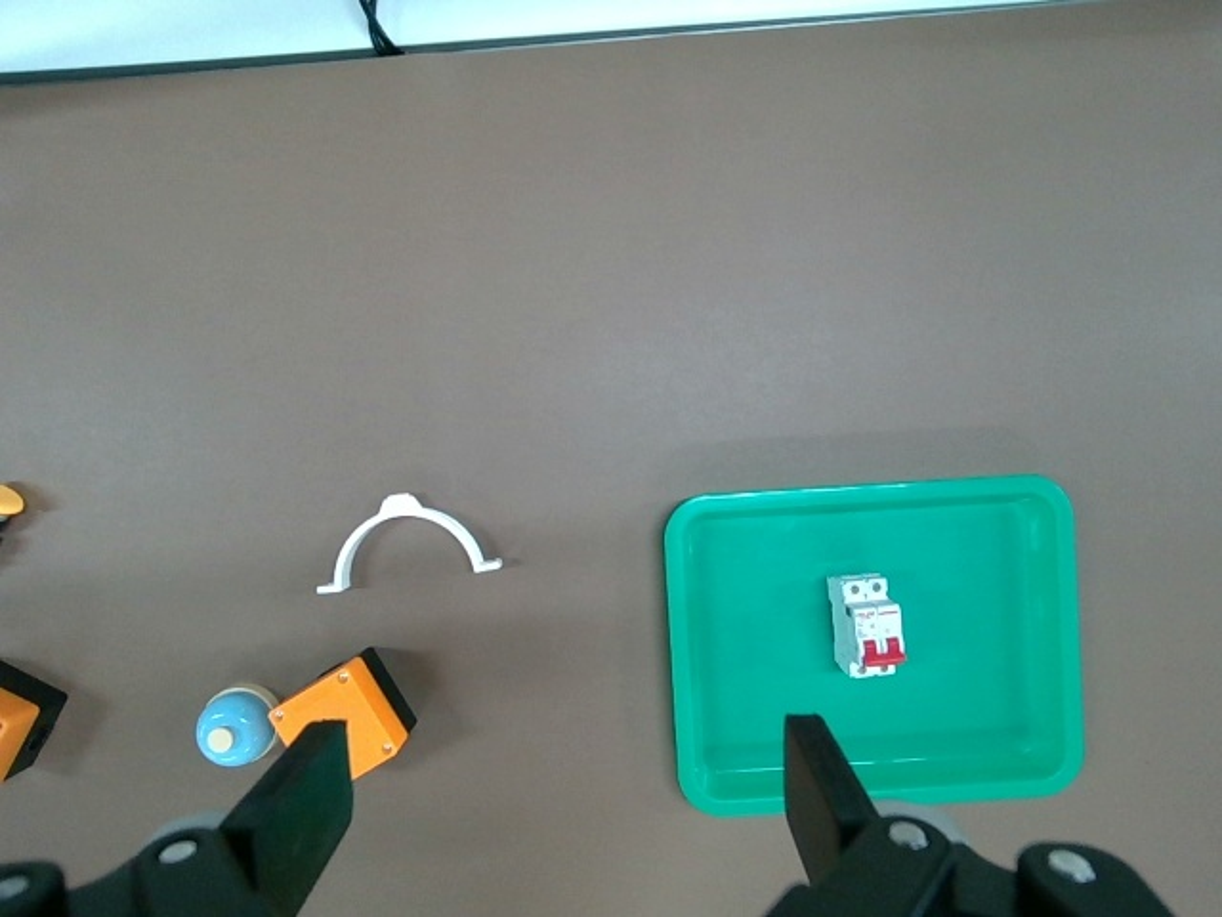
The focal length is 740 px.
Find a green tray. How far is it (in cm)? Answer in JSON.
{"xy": [726, 765], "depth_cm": 62.3}
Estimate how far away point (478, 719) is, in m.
0.622
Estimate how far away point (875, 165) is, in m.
0.615
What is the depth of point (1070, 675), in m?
0.600
